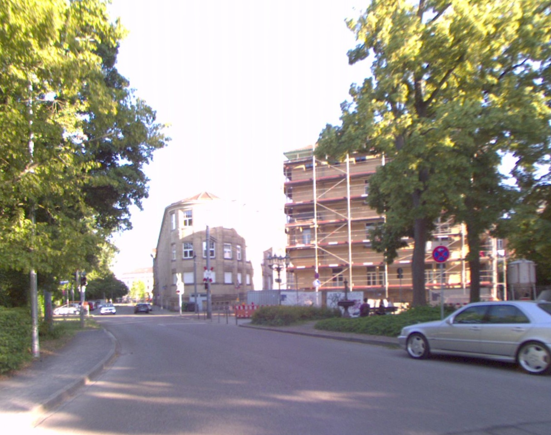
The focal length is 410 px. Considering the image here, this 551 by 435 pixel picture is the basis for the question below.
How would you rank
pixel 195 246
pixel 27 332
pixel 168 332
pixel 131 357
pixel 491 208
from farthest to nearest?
pixel 195 246, pixel 168 332, pixel 491 208, pixel 131 357, pixel 27 332

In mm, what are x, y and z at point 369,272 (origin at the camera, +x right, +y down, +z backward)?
(8642, 5104, -37956)

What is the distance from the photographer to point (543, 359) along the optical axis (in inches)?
282

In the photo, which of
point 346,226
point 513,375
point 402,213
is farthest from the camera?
point 346,226

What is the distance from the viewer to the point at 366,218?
3720 cm

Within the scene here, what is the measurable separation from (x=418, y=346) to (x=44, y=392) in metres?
8.03

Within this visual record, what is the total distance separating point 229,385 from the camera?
24.5ft

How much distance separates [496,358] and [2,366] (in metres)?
9.51

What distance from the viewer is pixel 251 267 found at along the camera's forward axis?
67.8 m

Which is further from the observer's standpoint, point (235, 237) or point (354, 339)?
point (235, 237)

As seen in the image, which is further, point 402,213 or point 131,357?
point 402,213

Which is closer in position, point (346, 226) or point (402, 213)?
point (402, 213)

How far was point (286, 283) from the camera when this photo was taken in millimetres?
38702

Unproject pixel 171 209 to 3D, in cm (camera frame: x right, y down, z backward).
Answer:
(-1541, -88, -6278)

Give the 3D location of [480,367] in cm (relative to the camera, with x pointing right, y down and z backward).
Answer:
(469, 340, -898)

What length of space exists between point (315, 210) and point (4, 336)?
1342 inches

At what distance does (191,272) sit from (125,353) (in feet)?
154

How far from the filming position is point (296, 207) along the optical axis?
41.1 meters

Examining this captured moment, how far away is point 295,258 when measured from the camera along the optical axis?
4014 centimetres

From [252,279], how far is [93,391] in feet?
198

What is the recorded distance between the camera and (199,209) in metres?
60.6

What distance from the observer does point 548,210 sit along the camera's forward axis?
19.4 m

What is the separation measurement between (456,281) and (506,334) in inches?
1164
